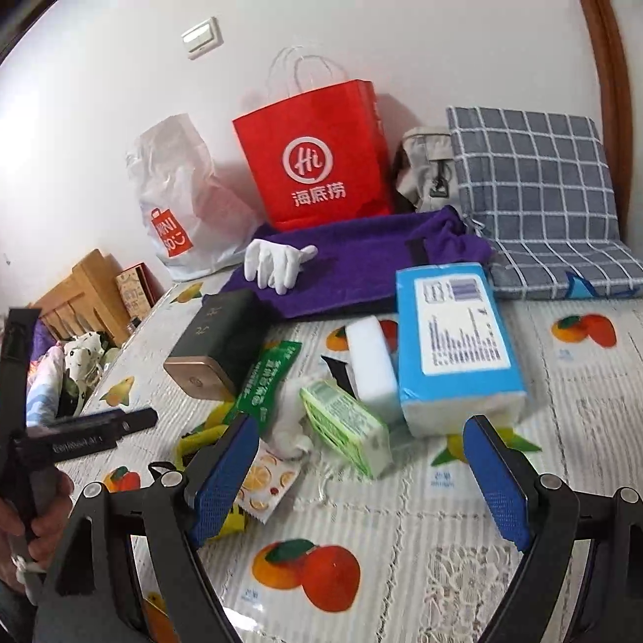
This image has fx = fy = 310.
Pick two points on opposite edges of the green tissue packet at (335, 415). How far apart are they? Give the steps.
Real size ≈ 8.6 cm
Opposite edges: (304, 387), (390, 466)
Size in the image = √((390 - 304)² + (466 - 387)²) = 117 px
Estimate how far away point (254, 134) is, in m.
0.411
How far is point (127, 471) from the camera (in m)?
0.252
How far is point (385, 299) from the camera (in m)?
0.328
